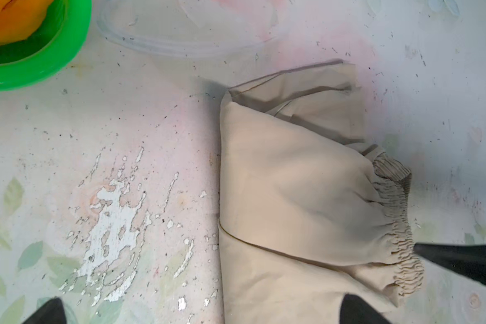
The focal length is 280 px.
**How far forward is the beige shorts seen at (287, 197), measured from the fingertips along where the gripper points? Round it.**
approximately 17 cm

**gripper to the beige shorts: go left or go right?**
right

